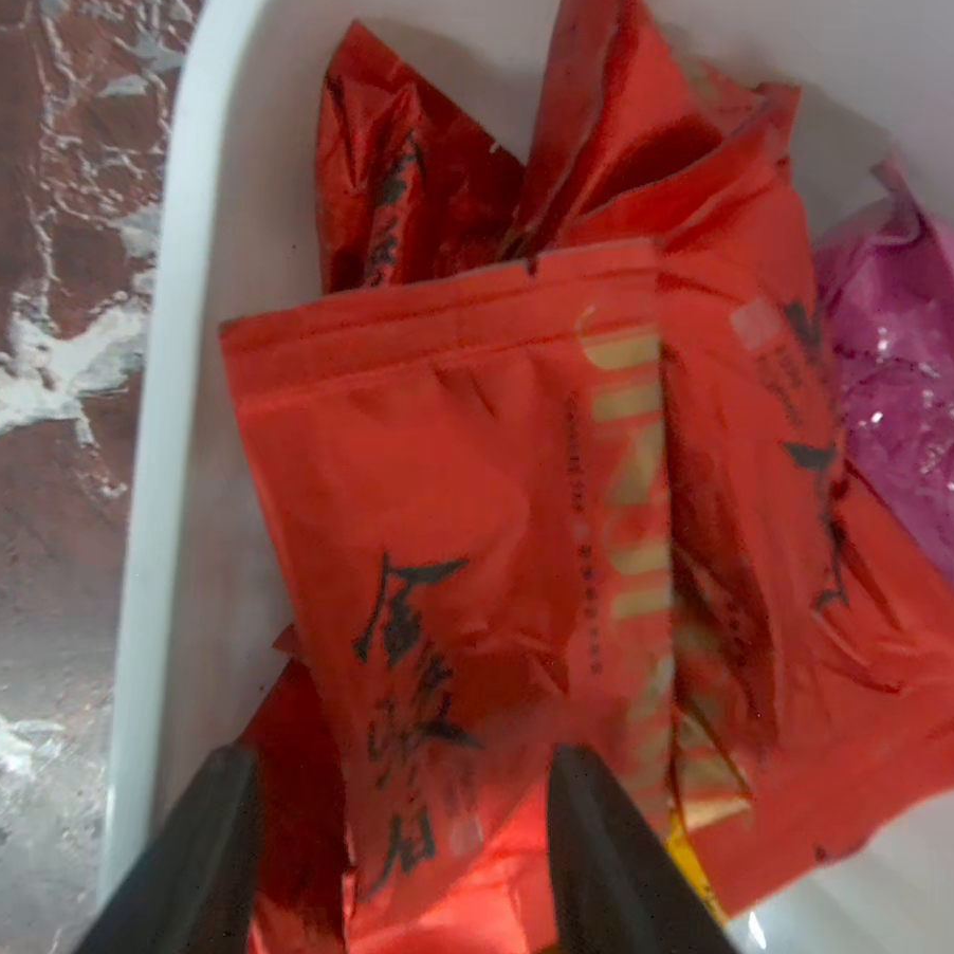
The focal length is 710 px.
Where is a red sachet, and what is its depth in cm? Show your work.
Pixel: (450, 420)
Edges: (306, 662), (668, 586)
Apparent size = sqrt((668 - 306)^2 + (662 - 586)^2) = 370 px
Physical size: about 4.8 cm
Distance = focal length * physical size / apparent size = 710 * 4.8 / 370 = 9.2 cm
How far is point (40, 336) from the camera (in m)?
0.142
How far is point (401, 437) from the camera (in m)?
0.087
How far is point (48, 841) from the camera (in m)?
0.150
